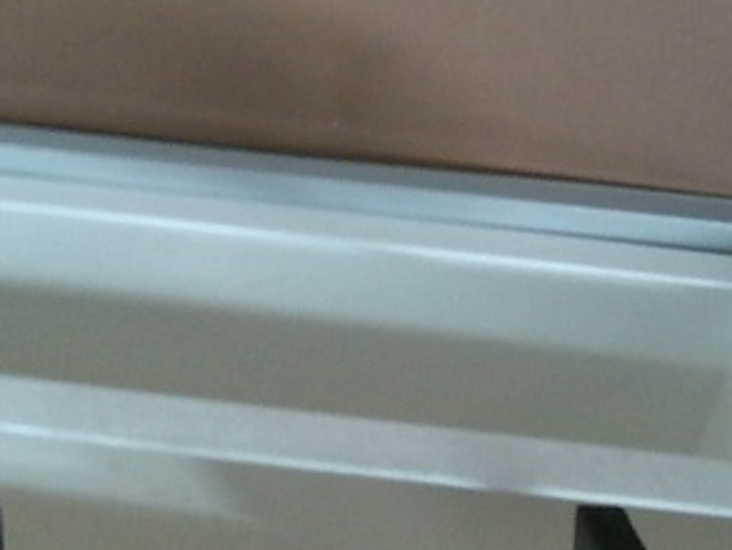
Prompt: So which is further, pixel column 31, row 436 or pixel column 271, row 201? Reply in plain English.
Response: Pixel column 271, row 201, I'd say.

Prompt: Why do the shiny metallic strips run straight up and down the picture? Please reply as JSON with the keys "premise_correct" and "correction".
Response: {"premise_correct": false, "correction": "The shiny strips run across the picture from side to side, sloping slightly down to the right."}

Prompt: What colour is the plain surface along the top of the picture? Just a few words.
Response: A dull brown

Prompt: Estimate the camera's range to the spot @ column 246, row 336. Use metres. Reply in plain English.
Response: Close to 0.245 m.

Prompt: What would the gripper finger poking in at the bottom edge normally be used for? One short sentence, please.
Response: It is normally used for gripping and holding objects.

Prompt: Say the depth of pixel column 228, row 148. Use metres. Reply in plain English.
Response: Looks like 0.244 m.

